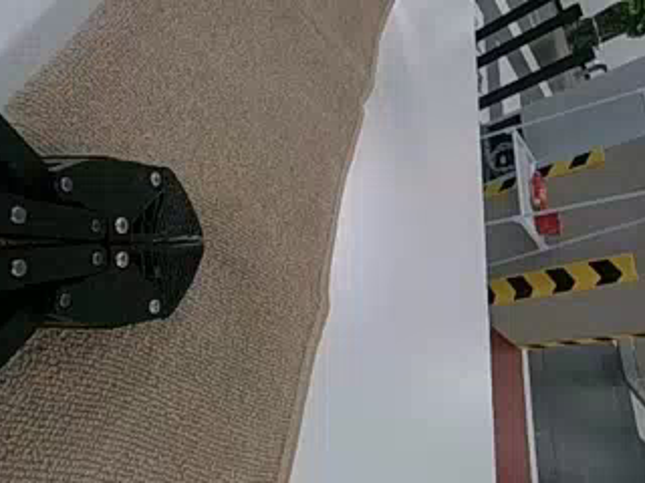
<question>From this vantage point, how far off is the surface at (236, 423)?
A) 104 mm B) 760 mm C) 391 mm D) 201 mm</question>
<answer>D) 201 mm</answer>
<question>Does the camera see the surface at (474, 69) from a shorter distance than the surface at (438, 427)?
A) Yes B) No</question>
<answer>B) No</answer>
<question>Does the surface at (410, 411) sit beyond the 230 mm mark from the camera?
A) No B) Yes</question>
<answer>B) Yes</answer>
<question>I want the depth gap: how far behind the surface at (432, 242) is the surface at (605, 419)?
A) 3543 mm B) 5920 mm</question>
<answer>A) 3543 mm</answer>
<question>Between the surface at (474, 69) and the surface at (432, 242), what's the distance?
A) 565 mm B) 386 mm</question>
<answer>B) 386 mm</answer>
<question>How much distance separates the camera from the surface at (440, 29)?
A) 300 mm B) 581 mm</question>
<answer>B) 581 mm</answer>
